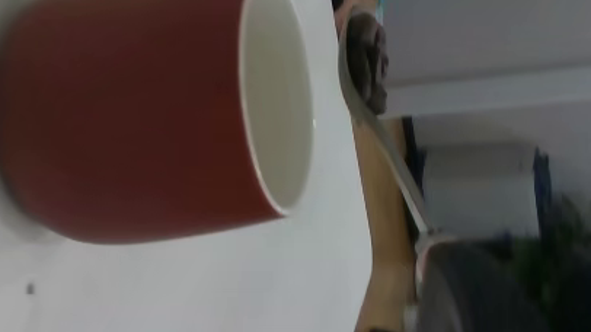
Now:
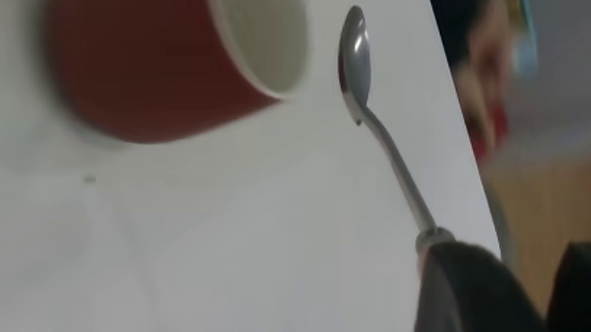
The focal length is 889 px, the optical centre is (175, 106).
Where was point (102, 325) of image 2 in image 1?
out of view
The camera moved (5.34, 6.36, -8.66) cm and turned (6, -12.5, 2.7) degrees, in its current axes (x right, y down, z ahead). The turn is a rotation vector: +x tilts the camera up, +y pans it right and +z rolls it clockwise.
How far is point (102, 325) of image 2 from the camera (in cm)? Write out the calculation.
In image 1: out of view, so can't triangulate
Estimated depth ≈ 37.3 cm
